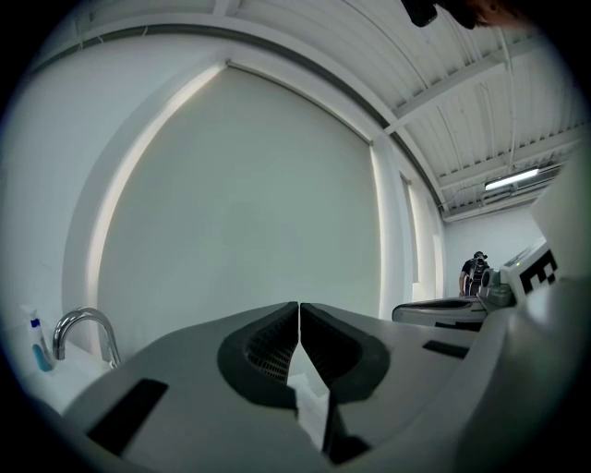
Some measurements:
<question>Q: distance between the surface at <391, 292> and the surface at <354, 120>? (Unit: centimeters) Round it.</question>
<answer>Around 150 centimeters.</answer>
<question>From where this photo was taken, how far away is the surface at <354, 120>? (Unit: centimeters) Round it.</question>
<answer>103 centimeters or so.</answer>
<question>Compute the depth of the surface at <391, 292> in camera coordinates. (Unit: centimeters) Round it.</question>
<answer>The camera is 85 centimeters from the surface at <391, 292>.</answer>
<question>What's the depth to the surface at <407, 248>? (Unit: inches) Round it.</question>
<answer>35 inches, roughly.</answer>
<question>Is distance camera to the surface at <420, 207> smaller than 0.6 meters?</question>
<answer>No</answer>
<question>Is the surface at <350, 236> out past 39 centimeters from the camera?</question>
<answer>Yes</answer>
